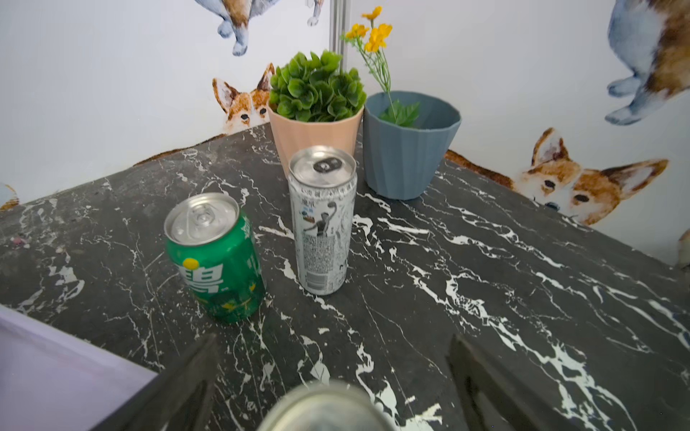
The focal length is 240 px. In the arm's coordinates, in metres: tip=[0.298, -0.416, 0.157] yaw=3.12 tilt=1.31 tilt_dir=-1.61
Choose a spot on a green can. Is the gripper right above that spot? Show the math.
Green can: at (212, 247)
Where the gripper would land: (326, 425)
Error right in the picture ≈ -0.090 m
Error up in the picture ≈ 0.078 m
Picture right, in the arm's axes = (cos(yaw), sin(yaw)) = (cos(3.12), sin(3.12)) = (-1.000, 0.022)
Picture up, in the arm's axes = (-sin(yaw), cos(yaw)) = (-0.022, -1.000)
Move = error right × picture right + error up × picture up = -0.090 × (-1.000, 0.022) + 0.078 × (-0.022, -1.000) = (0.088, -0.080) m
Goal = tip + move = (0.298, -0.416) + (0.088, -0.080) = (0.386, -0.496) m
Distance to move = √(0.088² + (-0.080)²) = 0.119 m
Lined up (within 0.02 m)? 0.119 ≥ 0.02, so no
